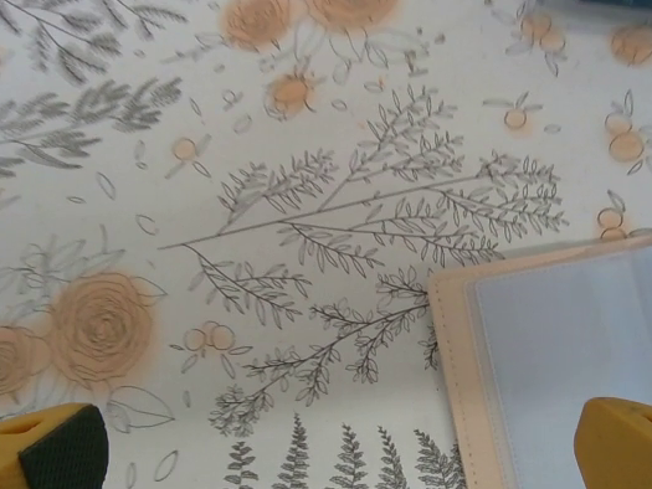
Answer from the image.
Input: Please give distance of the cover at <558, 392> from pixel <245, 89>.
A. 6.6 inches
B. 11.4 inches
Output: A. 6.6 inches
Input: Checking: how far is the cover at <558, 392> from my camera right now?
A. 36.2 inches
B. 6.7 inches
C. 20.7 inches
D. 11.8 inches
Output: B. 6.7 inches
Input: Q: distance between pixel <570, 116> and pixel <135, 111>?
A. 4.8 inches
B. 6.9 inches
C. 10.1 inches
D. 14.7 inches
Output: B. 6.9 inches
